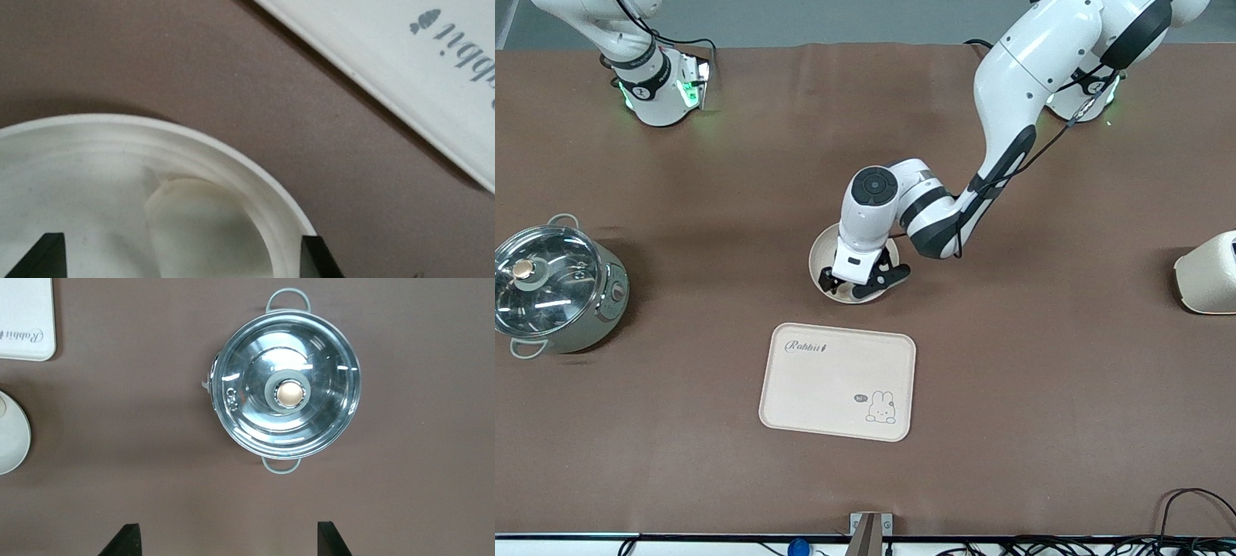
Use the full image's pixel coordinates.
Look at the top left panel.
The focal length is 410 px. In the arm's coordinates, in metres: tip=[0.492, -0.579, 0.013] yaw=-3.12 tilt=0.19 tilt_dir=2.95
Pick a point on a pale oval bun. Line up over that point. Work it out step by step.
Pale oval bun: pixel (216, 271)
Where the gripper would land: (182, 260)
Error right in the image ≈ 0.014 m
Error up in the image ≈ -0.004 m
Image right, in the arm's axes = (cos(yaw), sin(yaw)) = (cos(-3.12), sin(-3.12)) = (-1.000, -0.022)
Image up, in the arm's axes = (-sin(yaw), cos(yaw)) = (0.022, -1.000)
Move = error right × image right + error up × image up = 0.014 × (-1.000, -0.022) + (-0.004) × (0.022, -1.000) = (-0.014, 0.004) m
New position = tip + move = (0.492, -0.579) + (-0.014, 0.004) = (0.478, -0.575) m
Length of the move = √((-0.014)² + 0.004²) = 0.015 m
Lined up to begin with (within 0.02 m)? 0.015 < 0.02, so yes
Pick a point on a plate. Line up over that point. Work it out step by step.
Plate: pixel (24, 185)
Where the gripper would land: (182, 260)
Error right in the image ≈ -0.059 m
Error up in the image ≈ 0.031 m
Image right, in the arm's axes = (cos(yaw), sin(yaw)) = (cos(-3.12), sin(-3.12)) = (-1.000, -0.022)
Image up, in the arm's axes = (-sin(yaw), cos(yaw)) = (0.022, -1.000)
Move = error right × image right + error up × image up = -0.059 × (-1.000, -0.022) + 0.031 × (0.022, -1.000) = (0.060, -0.030) m
New position = tip + move = (0.492, -0.579) + (0.060, -0.030) = (0.552, -0.609) m
Length of the move = √(0.060² + (-0.030)²) = 0.067 m
Lined up to begin with (within 0.02 m)? 0.067 ≥ 0.02, so no
